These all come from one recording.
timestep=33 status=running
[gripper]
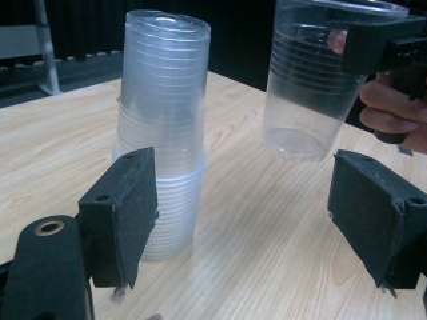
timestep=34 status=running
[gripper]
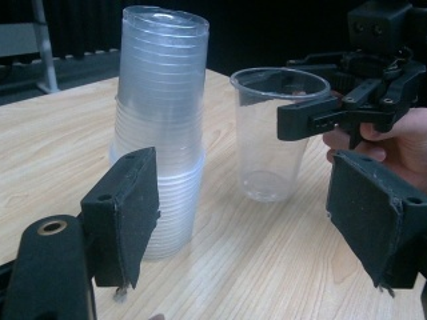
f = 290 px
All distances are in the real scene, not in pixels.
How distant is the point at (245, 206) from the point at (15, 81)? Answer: 199.0 centimeters
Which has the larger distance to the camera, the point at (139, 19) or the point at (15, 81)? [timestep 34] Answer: the point at (15, 81)
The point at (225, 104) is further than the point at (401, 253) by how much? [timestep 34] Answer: 46.3 centimeters
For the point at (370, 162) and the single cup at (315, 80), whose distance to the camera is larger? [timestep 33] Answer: the single cup at (315, 80)
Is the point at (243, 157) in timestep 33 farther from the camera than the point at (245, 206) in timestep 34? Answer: yep
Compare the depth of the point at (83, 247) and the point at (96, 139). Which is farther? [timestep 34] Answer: the point at (96, 139)
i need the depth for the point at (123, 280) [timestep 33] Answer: 7.5 centimeters
